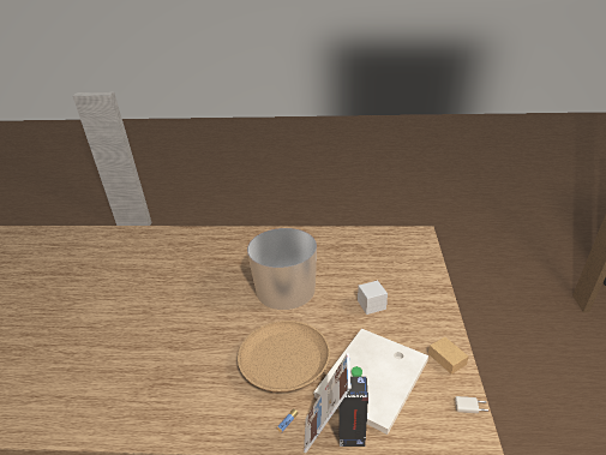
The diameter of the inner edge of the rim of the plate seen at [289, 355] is 19.6 cm.
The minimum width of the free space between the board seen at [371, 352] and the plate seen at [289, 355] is 0.8 cm.
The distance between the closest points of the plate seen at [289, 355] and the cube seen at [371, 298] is 14.0 cm.
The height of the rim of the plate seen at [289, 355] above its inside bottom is 1.9 cm.
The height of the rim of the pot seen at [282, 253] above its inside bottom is 13.8 cm.
